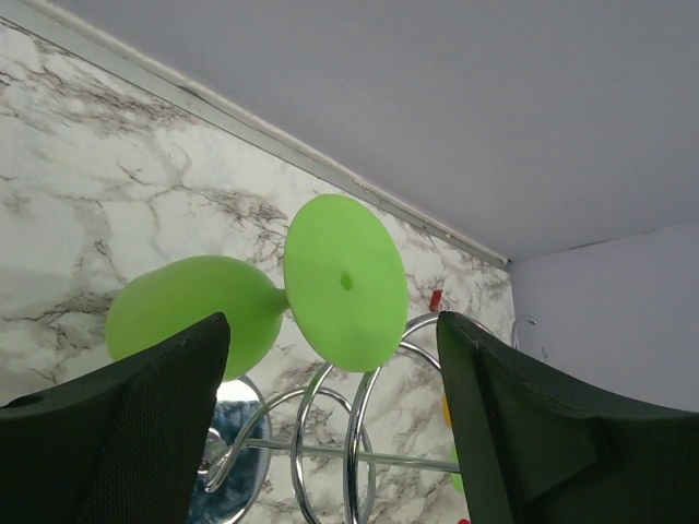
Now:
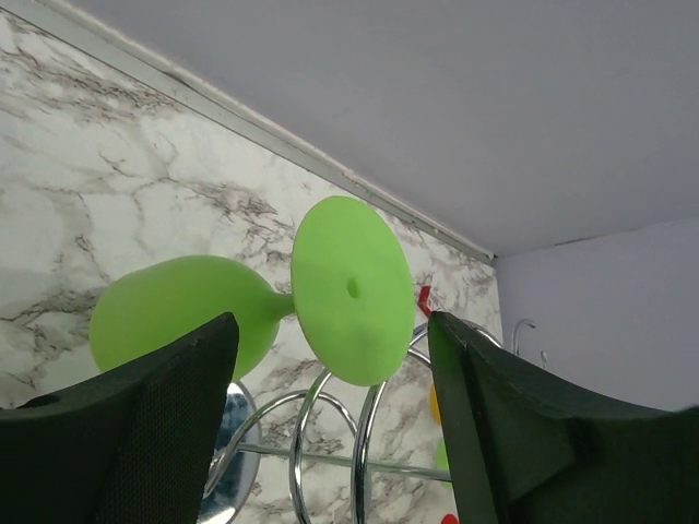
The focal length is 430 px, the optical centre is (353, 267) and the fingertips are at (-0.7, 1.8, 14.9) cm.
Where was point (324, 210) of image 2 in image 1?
[316, 206]
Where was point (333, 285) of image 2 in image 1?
[326, 279]
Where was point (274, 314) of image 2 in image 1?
[275, 312]
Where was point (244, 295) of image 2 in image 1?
[247, 293]
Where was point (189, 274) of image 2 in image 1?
[197, 272]
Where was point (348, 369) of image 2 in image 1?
[343, 358]
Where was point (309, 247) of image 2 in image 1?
[300, 242]
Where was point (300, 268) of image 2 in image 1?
[292, 262]
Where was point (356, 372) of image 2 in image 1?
[350, 361]
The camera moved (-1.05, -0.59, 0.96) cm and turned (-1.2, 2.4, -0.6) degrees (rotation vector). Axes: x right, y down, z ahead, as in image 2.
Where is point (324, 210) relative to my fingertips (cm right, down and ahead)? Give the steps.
Match in image 1: (316, 206)
Lens distortion: small
Corrected for the turn = (316, 206) rotated by (1.2, -2.4, 0.6) degrees = (298, 196)
Disparity in x = 298 - 324 = -26 px
Pixels from centre = 298 - 353 = -55 px
Depth = (focal length · move right - pixels from centre · move ahead) / disparity = (430 · (-1.05) - (-55) · 0.96) / (-26) = (-451.5 - (-52.8)) / (-26) = -398.7 / (-26) = 15.3 cm
Right of the camera = (x - centre x) · depth / focal length = (324 - 353) · 15.3 / 430 = -1.0 cm
Down from the camera = (y - centre y) · depth / focal length = (210 - 267) · 15.3 / 430 = -2.0 cm
Offset = (right, down, depth) - fingertips = (-1.0, -2.0, 15.3) - (-0.7, 1.8, 14.9) = (-0.3, -3.8, 0.4) cm
Would closing now pinch that exact spot? no
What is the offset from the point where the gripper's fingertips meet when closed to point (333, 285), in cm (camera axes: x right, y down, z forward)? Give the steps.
Match in image 1: (326, 279)
Lens distortion: small
Corrected for the turn = (326, 279) rotated by (1.2, -2.4, 0.6) degrees = (308, 270)
Disparity in x = 308 - 333 = -25 px
Pixels from centre = 308 - 353 = -45 px
Depth = (focal length · move right - pixels from centre · move ahead) / disparity = (430 · (-1.05) - (-45) · 0.96) / (-25) = (-451.5 - (-43.2)) / (-25) = -408.3 / (-25) = 16.3 cm
Right of the camera = (x - centre x) · depth / focal length = (333 - 353) · 16.3 / 430 = -0.8 cm
Down from the camera = (y - centre y) · depth / focal length = (285 - 267) · 16.3 / 430 = 0.7 cm
Offset = (right, down, depth) - fingertips = (-0.8, 0.7, 16.3) - (-0.7, 1.8, 14.9) = (-0.1, -1.1, 1.4) cm
Would closing now pinch that exact spot? no
